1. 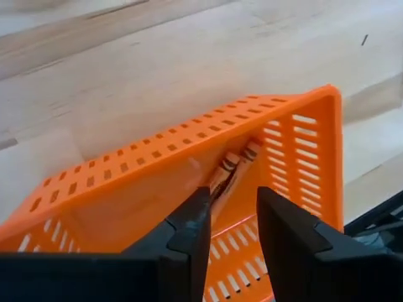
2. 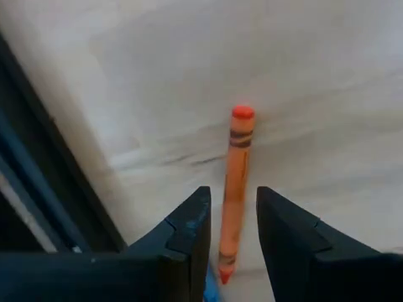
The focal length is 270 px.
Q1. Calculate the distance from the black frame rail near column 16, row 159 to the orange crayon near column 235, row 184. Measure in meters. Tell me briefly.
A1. Just about 0.093 m.

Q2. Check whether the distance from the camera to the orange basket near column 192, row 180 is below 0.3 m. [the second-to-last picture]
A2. Yes

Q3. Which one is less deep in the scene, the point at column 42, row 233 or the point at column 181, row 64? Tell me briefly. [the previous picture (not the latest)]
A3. Looks like the point at column 42, row 233.

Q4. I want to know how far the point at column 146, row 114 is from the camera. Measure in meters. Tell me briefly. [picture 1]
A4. Approximately 0.152 m.

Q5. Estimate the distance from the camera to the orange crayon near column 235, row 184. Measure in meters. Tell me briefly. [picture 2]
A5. 0.115 m from the camera.

